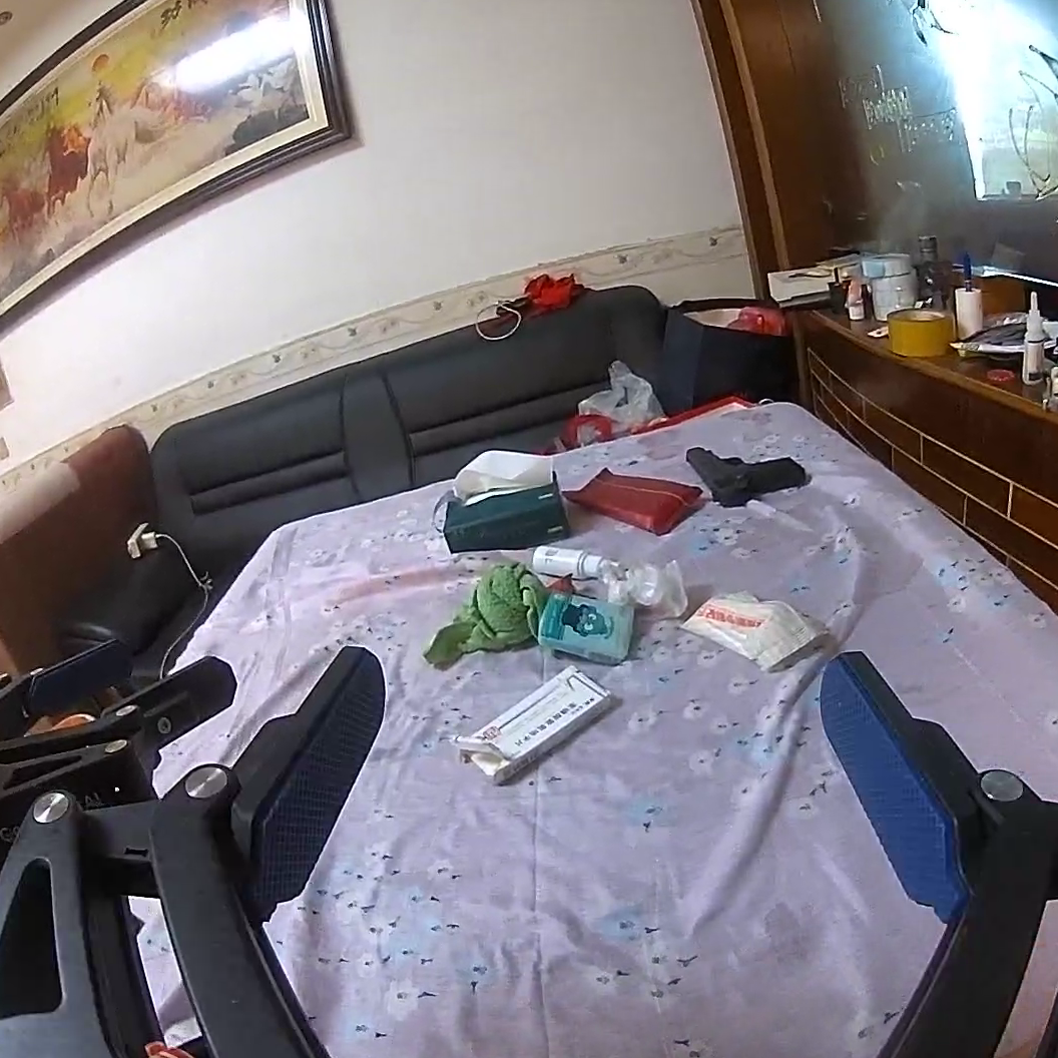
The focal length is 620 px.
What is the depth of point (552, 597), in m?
0.53
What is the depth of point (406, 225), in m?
1.73
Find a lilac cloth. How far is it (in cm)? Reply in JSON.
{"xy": [676, 908], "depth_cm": 28.6}
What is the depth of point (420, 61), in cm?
152.0
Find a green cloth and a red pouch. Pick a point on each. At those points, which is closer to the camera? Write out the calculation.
Green cloth: pixel (499, 618), depth ~ 53.2 cm
Red pouch: pixel (654, 505), depth ~ 71.0 cm
Comparison: 53.2 < 71.0
Closer: green cloth
